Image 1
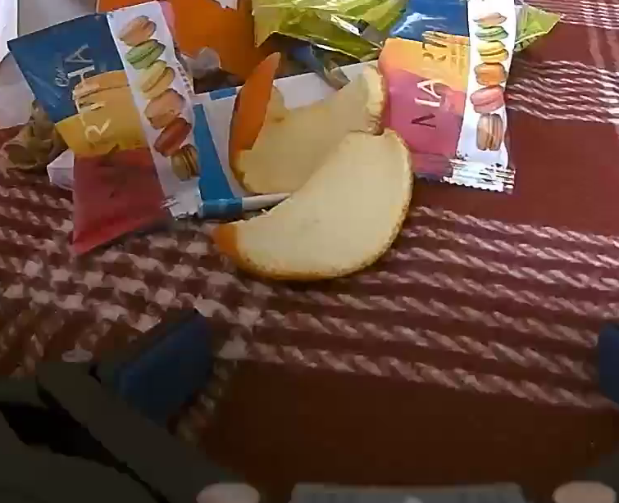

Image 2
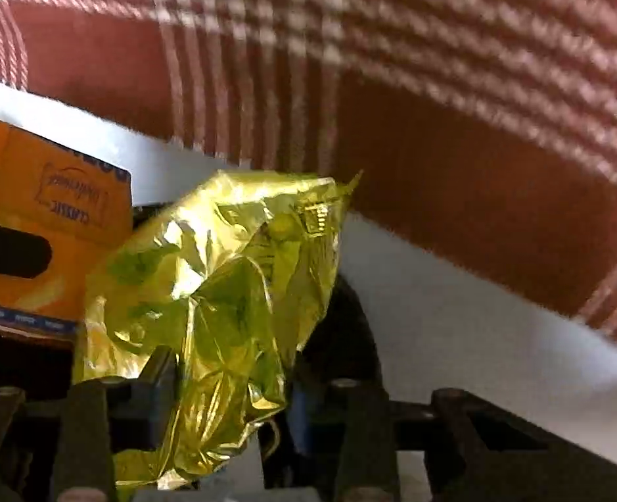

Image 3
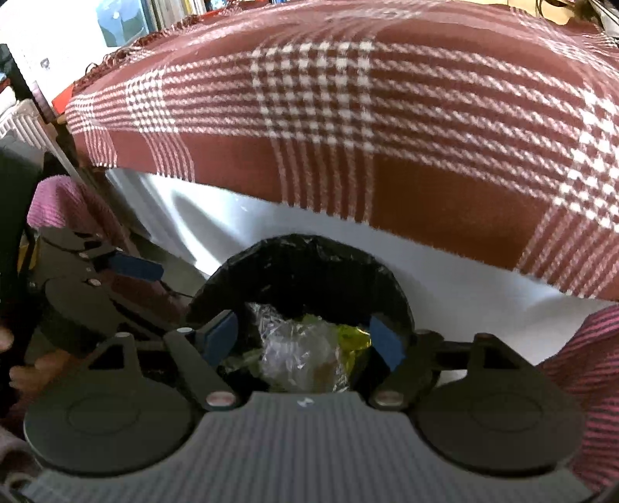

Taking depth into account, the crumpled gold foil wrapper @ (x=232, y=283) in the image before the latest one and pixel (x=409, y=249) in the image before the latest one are 0.18 m apart.
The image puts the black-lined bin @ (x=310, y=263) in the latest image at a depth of 0.38 m.
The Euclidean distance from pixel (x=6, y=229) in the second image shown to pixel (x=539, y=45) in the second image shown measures 0.19 m.
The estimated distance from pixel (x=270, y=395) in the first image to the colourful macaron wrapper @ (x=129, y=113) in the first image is 0.10 m.
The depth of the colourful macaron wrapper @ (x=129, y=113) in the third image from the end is 0.18 m.
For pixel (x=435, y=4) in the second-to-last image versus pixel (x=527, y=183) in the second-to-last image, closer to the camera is pixel (x=435, y=4) in the second-to-last image.
